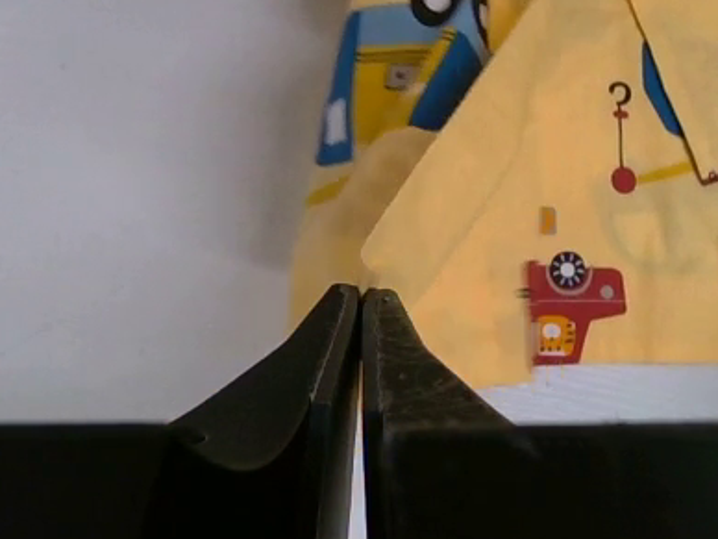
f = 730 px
<question>ok so the point at 626,345 and the point at 24,495, which one is further away from the camera in this shot
Return JSON.</question>
<answer>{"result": "point at 626,345"}</answer>
<question>ok so the point at 228,99 and the point at 287,419, which one is further away from the camera in this shot
Return JSON.</question>
<answer>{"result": "point at 228,99"}</answer>
<question>What's the depth to the point at 631,250, in centimeters? Return JSON.</question>
<answer>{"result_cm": 35.1}</answer>
<question>Distance, the point at 631,250 to the point at 287,419, in centimeters? Return JSON.</question>
<answer>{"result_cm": 30.5}</answer>
